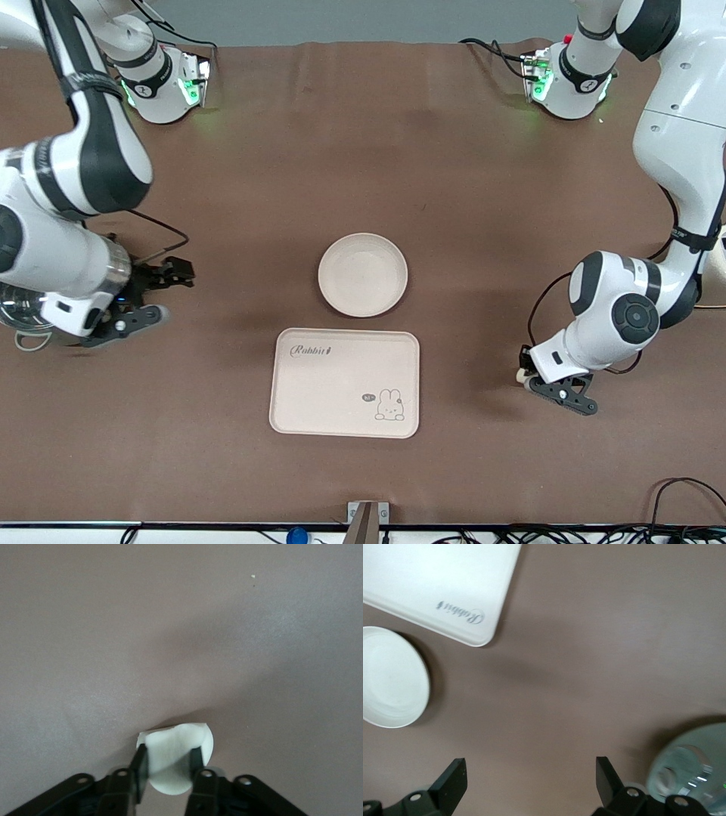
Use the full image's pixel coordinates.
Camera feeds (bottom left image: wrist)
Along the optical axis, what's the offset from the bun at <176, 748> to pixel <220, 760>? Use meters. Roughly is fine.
0.03
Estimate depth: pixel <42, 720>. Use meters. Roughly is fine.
0.17
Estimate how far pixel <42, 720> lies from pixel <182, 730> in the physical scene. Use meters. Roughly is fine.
0.11
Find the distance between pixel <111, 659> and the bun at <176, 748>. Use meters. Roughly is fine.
0.09
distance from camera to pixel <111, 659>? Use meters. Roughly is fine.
0.18
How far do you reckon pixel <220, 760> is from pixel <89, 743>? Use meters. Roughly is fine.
0.11
